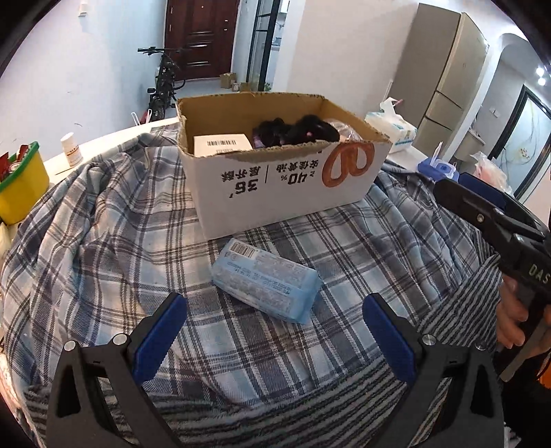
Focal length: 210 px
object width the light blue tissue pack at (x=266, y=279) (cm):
4.3
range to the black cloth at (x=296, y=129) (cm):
19.1
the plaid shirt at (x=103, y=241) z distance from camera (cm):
15.2
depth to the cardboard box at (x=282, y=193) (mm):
189
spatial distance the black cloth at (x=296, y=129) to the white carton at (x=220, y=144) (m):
0.076
